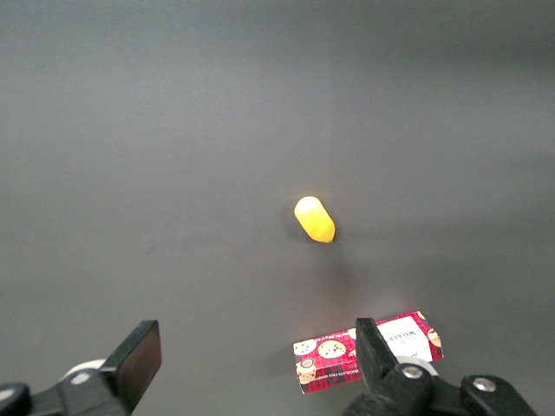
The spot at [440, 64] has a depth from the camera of 0.538 meters.
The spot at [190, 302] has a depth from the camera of 0.605 meters.
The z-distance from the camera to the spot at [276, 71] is 0.533 meters.
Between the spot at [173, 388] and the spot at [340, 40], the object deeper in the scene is the spot at [173, 388].
